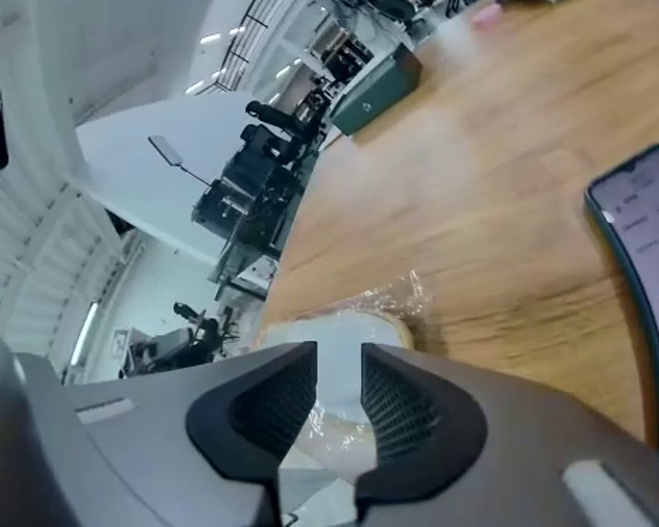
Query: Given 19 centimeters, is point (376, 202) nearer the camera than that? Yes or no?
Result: No
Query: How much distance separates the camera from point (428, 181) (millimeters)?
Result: 213 millimeters
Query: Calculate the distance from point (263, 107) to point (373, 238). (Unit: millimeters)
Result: 2515 millimeters
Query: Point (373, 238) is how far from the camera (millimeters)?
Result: 256 millimeters
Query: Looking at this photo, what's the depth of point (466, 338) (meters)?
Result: 0.123 meters
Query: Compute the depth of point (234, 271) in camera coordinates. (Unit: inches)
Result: 48.4 inches
